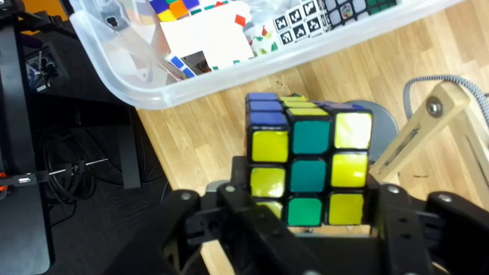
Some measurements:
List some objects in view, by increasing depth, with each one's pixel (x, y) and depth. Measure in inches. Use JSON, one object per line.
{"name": "clear plastic bin", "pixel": [127, 48], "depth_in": 9.9}
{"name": "black and white cube", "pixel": [314, 26], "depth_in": 13.1}
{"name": "black and white cube", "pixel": [295, 15], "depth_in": 13.4}
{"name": "black and white cube", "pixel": [300, 31], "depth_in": 13.5}
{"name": "black and white cube", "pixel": [281, 23], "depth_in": 13.8}
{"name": "black and white cube", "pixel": [287, 37], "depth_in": 13.9}

